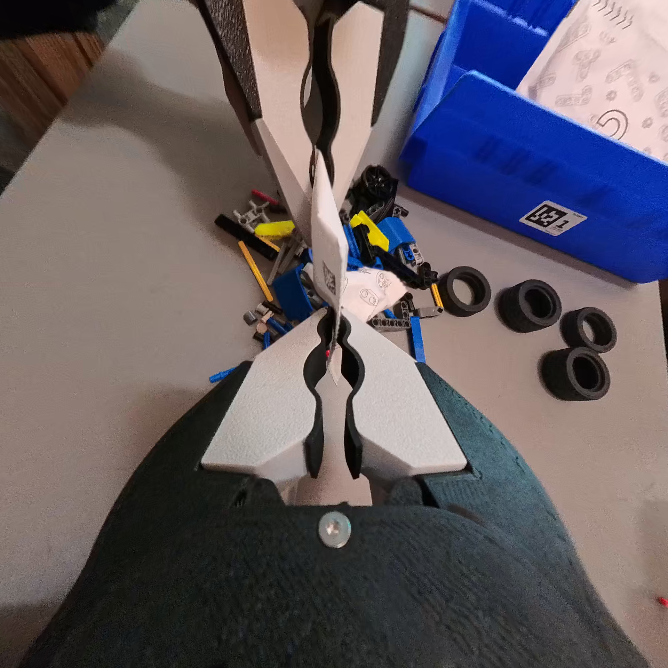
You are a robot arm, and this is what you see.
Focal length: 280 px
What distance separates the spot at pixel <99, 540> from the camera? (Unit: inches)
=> 2.1
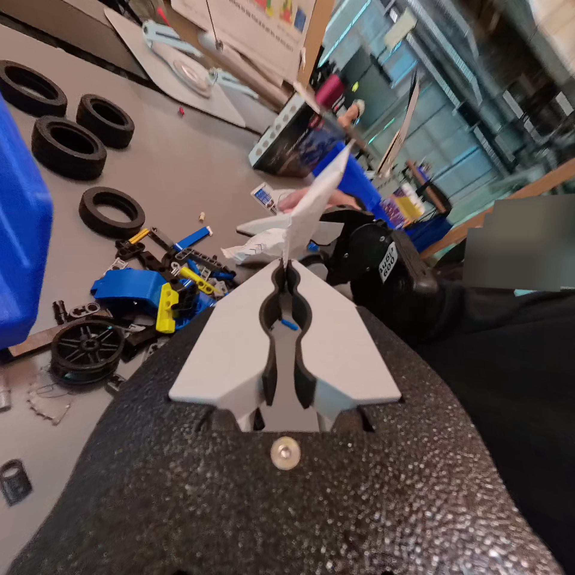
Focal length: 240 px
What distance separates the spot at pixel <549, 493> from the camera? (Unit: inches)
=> 8.2
